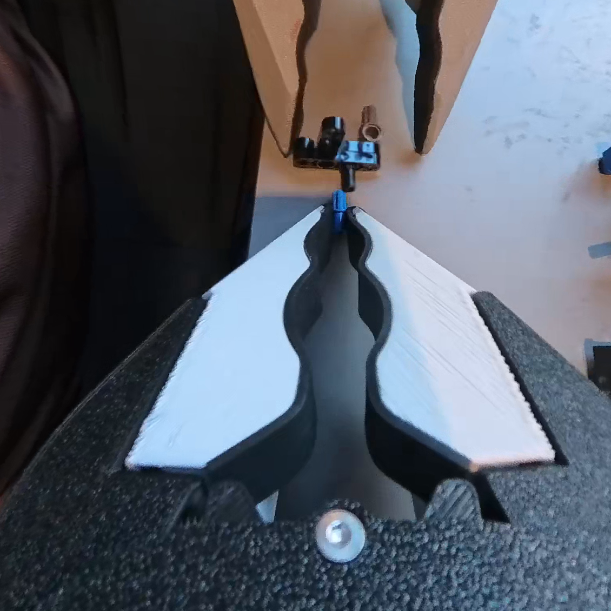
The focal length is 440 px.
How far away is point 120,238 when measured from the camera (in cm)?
24.0

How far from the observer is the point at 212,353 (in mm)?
85

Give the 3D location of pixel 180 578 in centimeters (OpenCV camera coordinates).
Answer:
(-1.3, 2.9, 5.3)

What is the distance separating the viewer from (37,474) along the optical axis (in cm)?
6.9

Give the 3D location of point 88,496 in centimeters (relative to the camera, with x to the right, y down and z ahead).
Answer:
(-2.8, 2.5, 6.6)

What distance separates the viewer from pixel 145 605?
52mm

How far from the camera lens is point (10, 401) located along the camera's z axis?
193 millimetres

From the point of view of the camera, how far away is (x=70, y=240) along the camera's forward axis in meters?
0.223

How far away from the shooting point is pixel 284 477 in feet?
0.253

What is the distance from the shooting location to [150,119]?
0.805 feet

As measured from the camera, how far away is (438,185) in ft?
0.503
